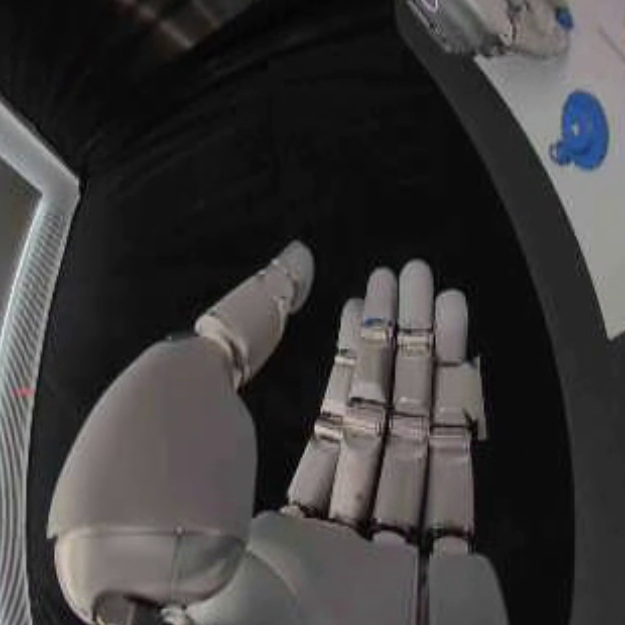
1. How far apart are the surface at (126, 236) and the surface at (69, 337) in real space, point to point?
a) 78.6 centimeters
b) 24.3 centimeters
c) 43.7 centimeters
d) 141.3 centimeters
c
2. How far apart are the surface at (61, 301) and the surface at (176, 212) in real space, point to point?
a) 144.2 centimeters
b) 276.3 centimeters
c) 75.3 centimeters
c
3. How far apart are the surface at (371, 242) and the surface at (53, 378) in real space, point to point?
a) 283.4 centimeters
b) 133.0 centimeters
b
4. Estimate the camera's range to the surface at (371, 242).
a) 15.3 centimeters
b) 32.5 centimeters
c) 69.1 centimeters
c
